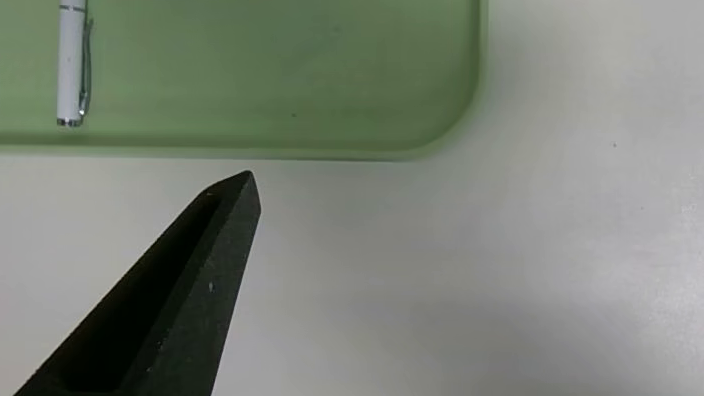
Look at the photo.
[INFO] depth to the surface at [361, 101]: 27.0 centimeters
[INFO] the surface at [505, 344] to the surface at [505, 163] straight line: 7.7 centimeters
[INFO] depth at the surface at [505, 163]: 26.1 centimeters
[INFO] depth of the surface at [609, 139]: 25.1 centimeters
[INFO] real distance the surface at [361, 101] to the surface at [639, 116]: 11.2 centimeters
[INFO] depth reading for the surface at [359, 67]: 26.9 centimeters
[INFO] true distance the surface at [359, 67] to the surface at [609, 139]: 10.5 centimeters
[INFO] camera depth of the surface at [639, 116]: 24.7 centimeters
